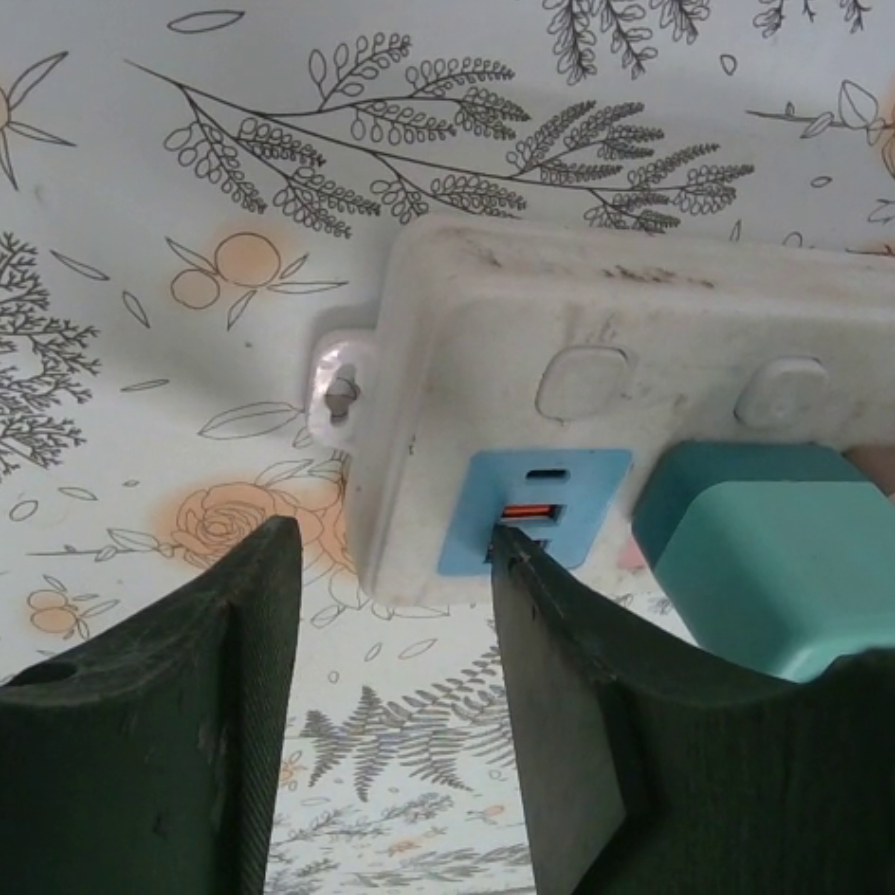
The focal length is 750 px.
The white power strip at pixel (522,336) is located 5.1 cm from the end effector's fingertips.
